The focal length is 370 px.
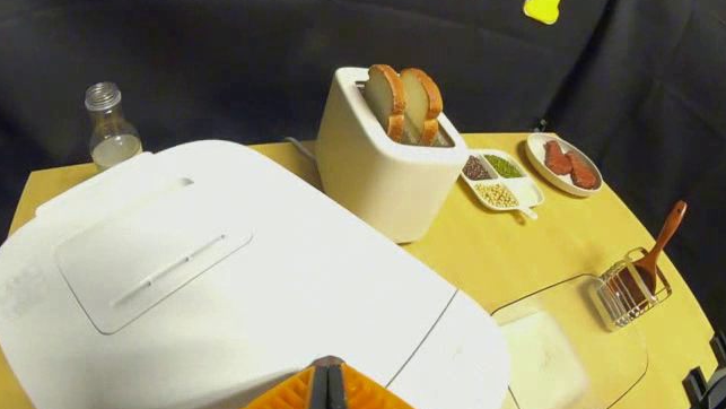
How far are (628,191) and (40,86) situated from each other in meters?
1.465

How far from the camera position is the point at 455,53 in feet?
2.137

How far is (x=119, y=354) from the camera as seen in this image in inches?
4.95

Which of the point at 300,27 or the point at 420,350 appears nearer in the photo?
the point at 420,350

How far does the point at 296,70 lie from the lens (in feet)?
1.774

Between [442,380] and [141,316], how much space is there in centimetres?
15.2

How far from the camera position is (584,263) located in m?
0.508

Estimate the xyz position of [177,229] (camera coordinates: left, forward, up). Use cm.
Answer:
(10.6, 18.8, -1.7)

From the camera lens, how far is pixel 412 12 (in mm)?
537

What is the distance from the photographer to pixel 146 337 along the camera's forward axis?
0.137 metres

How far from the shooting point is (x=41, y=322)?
12.0 centimetres

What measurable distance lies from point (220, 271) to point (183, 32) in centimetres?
42.4

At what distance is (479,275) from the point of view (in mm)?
444

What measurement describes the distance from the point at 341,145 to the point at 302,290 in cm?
29.1

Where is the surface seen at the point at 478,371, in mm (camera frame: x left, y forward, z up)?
(-63, 166, -99)

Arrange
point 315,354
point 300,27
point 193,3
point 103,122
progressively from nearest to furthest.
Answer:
point 315,354, point 103,122, point 193,3, point 300,27

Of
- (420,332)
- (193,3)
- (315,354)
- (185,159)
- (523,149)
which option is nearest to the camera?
(315,354)

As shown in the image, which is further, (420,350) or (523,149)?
(523,149)

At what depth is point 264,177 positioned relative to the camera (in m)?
0.238

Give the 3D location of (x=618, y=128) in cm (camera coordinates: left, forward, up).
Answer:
(-73.9, 82.7, 24.4)

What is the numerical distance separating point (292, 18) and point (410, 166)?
12.47 inches

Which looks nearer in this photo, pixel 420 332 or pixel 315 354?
pixel 315 354

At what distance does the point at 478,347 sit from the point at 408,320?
0.147 feet
